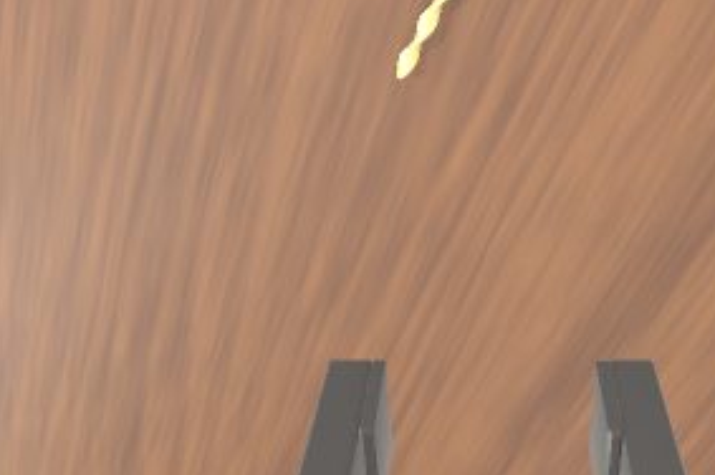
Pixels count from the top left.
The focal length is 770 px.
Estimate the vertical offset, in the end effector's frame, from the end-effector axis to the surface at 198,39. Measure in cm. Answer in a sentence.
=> To line the gripper up with the surface at 198,39 in its own frame, it must move 2.3cm up.
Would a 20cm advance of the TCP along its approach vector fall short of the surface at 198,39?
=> no
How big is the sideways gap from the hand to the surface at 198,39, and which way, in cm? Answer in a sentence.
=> Compared with the fingertips, the surface at 198,39 sits off to the side by 8.5cm left.
